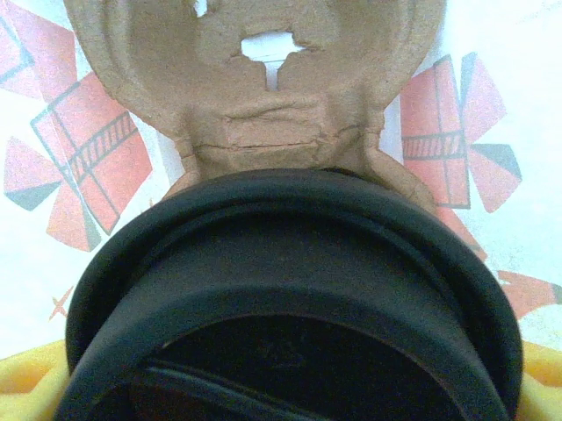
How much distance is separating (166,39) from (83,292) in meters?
0.091

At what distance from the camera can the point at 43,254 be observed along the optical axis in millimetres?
176

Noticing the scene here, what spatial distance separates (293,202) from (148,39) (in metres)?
0.086

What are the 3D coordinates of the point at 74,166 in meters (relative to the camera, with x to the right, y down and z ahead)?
(-0.096, -0.022, 0.162)

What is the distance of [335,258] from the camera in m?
0.060

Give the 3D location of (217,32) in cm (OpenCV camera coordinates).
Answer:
(-2.2, -6.7, 12.8)

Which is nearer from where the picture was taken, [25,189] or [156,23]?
[156,23]

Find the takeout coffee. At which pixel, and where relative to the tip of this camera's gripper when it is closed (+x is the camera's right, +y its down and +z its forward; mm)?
[289,288], offset (0, -23, -41)

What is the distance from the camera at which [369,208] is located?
6.9cm

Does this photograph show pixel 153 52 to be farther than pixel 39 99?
No

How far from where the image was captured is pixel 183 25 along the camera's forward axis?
0.400ft

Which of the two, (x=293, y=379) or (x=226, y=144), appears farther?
(x=226, y=144)

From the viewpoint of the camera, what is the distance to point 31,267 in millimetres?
179

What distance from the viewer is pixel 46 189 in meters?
0.167

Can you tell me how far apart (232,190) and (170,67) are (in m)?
0.075

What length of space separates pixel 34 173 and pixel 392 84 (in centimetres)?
16.5

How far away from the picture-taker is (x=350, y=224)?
0.070 meters

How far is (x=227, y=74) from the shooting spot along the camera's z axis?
0.129 m

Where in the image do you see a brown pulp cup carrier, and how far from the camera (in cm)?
(255, 88), 12.7 cm
